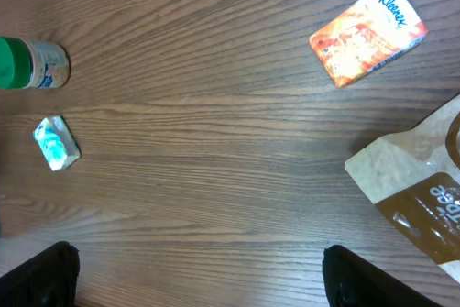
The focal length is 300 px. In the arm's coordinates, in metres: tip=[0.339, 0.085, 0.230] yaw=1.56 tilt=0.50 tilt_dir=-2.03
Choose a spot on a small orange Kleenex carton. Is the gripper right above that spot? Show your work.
Small orange Kleenex carton: pixel (377, 30)
Where the gripper would land: (310, 138)
Gap right in the picture ≈ 0.049 m
Gap up in the picture ≈ 0.097 m
Picture right, in the arm's axes = (cos(yaw), sin(yaw)) = (cos(1.56), sin(1.56)) = (0.011, 1.000)
Picture up, in the arm's axes = (-sin(yaw), cos(yaw)) = (-1.000, 0.011)
Move = gap right * picture right + gap up * picture up = 0.049 * (0.011, 1.000) + 0.097 * (-1.000, 0.011) = (-0.096, 0.050) m
Goal = tip + move = (0.339, 0.085) + (-0.096, 0.050) = (0.243, 0.135) m
Distance to move = sqrt((-0.096)^2 + 0.050^2) = 0.108 m
Lined up (within 0.02 m)? 0.108 >= 0.02, so no
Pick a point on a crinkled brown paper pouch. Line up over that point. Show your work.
Crinkled brown paper pouch: pixel (426, 172)
Where the gripper would land: (310, 138)
Gap right in the picture ≈ 0.092 m
Gap up in the picture ≈ -0.010 m
Picture right, in the arm's axes = (cos(yaw), sin(yaw)) = (cos(1.56), sin(1.56)) = (0.011, 1.000)
Picture up, in the arm's axes = (-sin(yaw), cos(yaw)) = (-1.000, 0.011)
Move = gap right * picture right + gap up * picture up = 0.092 * (0.011, 1.000) + (-0.010) * (-1.000, 0.011) = (0.011, 0.092) m
Goal = tip + move = (0.339, 0.085) + (0.011, 0.092) = (0.350, 0.177) m
Distance to move = sqrt(0.011^2 + 0.092^2) = 0.093 m
Lined up already (within 0.02 m)? 0.093 >= 0.02, so no
